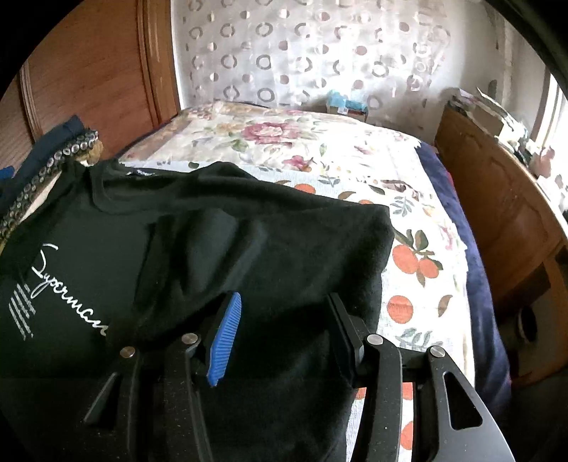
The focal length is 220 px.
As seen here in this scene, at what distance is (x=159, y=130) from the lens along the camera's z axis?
730mm

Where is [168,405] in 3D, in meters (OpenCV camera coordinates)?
(-0.031, 0.043, 0.042)

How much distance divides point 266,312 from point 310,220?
75 mm

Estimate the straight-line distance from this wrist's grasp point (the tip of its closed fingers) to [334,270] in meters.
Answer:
0.037

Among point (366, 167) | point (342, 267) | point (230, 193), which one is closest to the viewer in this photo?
point (342, 267)

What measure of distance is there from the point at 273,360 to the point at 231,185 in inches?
5.46

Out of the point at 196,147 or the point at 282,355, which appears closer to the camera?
the point at 282,355

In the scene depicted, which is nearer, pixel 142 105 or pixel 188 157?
pixel 188 157

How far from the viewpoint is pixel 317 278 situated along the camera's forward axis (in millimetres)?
132

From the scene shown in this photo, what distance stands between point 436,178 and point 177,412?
2.926 ft

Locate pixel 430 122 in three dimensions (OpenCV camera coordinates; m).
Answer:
(1.220, -1.017, 1.319)

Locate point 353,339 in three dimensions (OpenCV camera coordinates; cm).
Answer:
(2.6, 3.6, 7.6)

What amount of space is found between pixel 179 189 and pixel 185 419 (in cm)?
18.9

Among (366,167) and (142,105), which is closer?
(366,167)

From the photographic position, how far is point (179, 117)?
0.838 meters

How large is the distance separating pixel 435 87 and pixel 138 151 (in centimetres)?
200.0

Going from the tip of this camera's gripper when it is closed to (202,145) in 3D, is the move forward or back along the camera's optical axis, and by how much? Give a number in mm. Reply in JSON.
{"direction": "forward", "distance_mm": 564}

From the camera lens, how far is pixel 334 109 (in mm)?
1357

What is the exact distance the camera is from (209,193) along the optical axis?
182 millimetres

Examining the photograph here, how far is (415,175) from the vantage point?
63.8 cm

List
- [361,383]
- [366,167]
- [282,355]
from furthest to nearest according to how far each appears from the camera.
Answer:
[366,167] > [282,355] > [361,383]

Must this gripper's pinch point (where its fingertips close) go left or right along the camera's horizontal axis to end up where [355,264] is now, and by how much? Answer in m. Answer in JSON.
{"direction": "right", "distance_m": 0.044}

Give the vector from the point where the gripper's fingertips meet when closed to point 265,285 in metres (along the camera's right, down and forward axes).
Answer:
(-0.012, -0.012, 0.001)

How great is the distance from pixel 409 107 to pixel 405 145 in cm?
92.8

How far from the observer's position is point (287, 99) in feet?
5.013

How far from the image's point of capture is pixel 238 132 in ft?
2.535

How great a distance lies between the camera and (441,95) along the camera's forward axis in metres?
1.113
